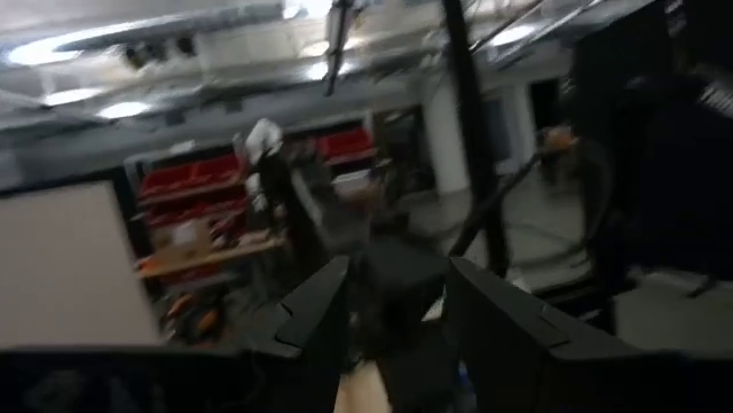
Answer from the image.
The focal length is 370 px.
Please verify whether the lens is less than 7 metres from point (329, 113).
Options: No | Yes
Yes
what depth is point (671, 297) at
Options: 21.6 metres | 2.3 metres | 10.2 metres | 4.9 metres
2.3 metres
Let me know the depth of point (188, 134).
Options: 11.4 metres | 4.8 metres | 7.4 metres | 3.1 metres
4.8 metres
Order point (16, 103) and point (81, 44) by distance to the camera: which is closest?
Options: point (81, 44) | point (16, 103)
point (81, 44)
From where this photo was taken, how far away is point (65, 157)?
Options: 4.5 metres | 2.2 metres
4.5 metres
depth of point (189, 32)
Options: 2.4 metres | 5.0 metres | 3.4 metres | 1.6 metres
3.4 metres
